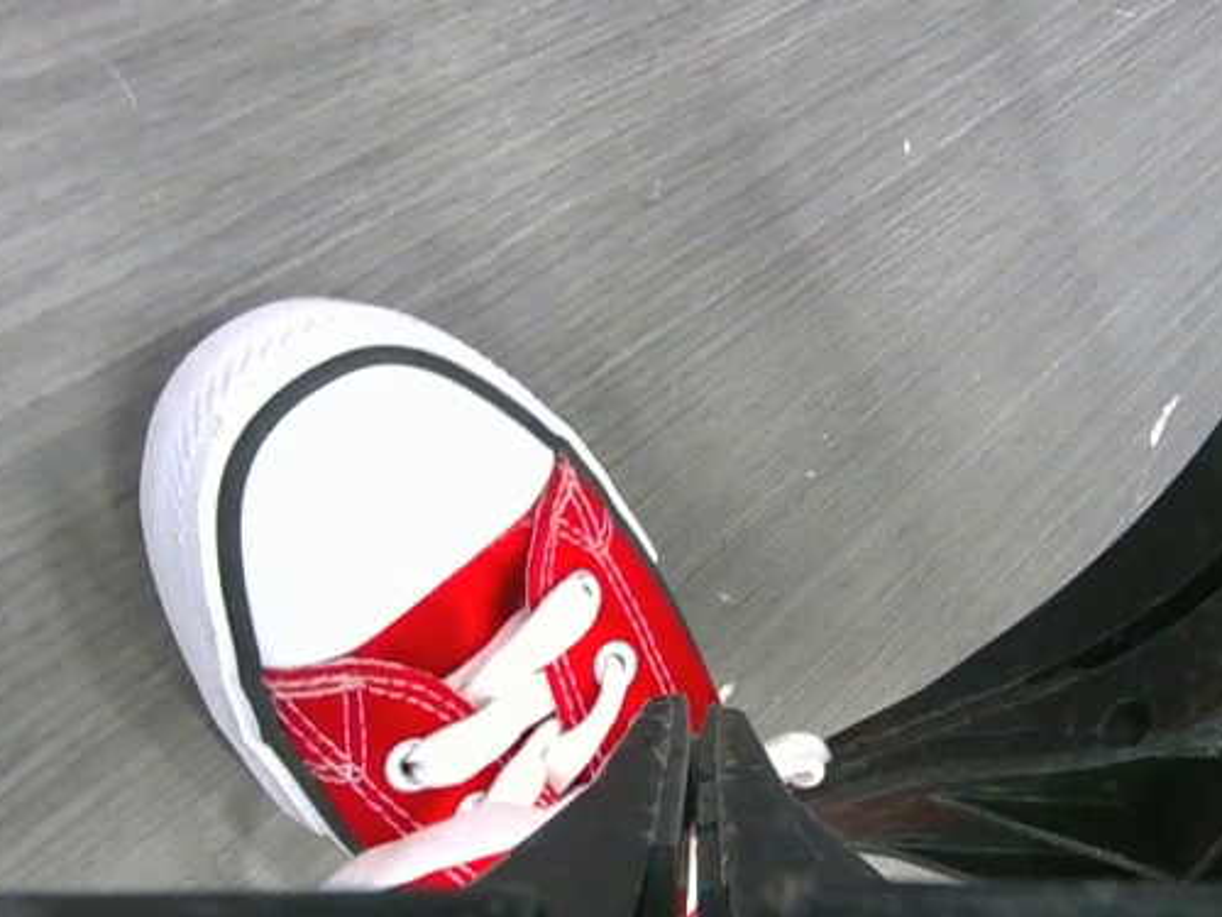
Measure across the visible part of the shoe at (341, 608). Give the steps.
Physical size ≈ 8.2 cm
Edges: (208, 705), (576, 438)
Apparent size = sqrt((576 - 208)^2 + (705 - 438)^2) = 455 px
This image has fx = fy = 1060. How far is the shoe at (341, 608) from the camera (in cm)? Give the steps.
Distance = focal length * physical size / apparent size = 1060 * 8.2 / 455 = 19.1 cm
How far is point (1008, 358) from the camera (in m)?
0.346
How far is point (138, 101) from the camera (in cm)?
18.9
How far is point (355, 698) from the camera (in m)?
0.177
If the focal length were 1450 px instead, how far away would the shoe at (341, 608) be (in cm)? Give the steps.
Distance = focal length * physical size / apparent size = 1450 * 8.2 / 455 = 26.1 cm
